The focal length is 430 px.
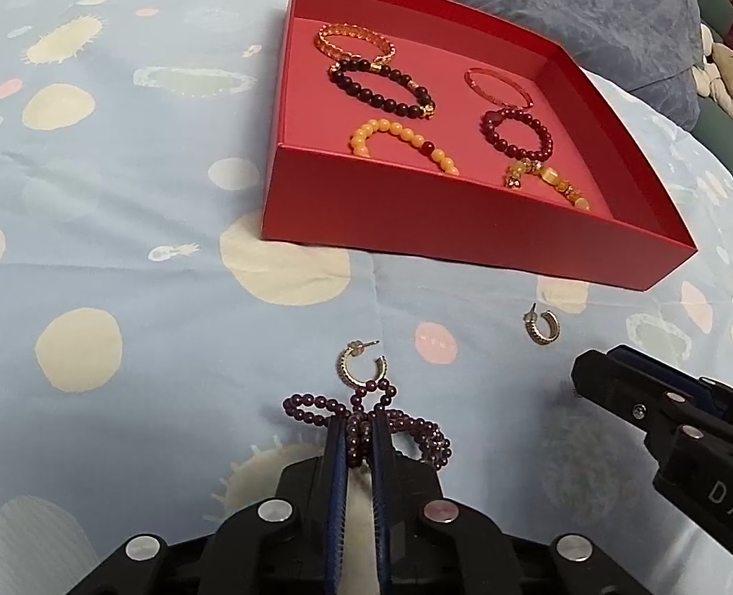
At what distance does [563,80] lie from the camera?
318mm

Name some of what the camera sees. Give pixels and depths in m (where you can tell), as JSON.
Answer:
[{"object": "gold hoop earring", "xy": [357, 361]}, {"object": "red box", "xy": [463, 238], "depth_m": 0.183}, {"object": "spotted blue tablecloth", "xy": [5, 281], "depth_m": 0.129}, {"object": "purple bead necklace", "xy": [413, 431]}]

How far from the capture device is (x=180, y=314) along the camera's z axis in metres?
0.147

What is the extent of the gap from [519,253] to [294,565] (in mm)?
169

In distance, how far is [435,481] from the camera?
91mm

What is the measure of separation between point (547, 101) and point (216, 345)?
0.351 metres

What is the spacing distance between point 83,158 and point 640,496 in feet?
1.042

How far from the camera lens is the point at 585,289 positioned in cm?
22.2

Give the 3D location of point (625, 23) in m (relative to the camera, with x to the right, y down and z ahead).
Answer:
(0.748, -0.798, 0.892)

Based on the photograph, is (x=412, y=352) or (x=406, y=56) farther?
(x=406, y=56)

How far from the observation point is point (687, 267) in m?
0.284

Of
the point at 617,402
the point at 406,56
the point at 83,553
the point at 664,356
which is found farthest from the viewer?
the point at 406,56

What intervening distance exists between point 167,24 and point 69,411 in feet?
0.907

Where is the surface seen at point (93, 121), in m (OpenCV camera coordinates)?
(-0.143, -0.095, 0.182)

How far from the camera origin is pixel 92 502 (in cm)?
10.5

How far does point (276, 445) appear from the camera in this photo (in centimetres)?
13.5

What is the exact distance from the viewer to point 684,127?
3.146 feet
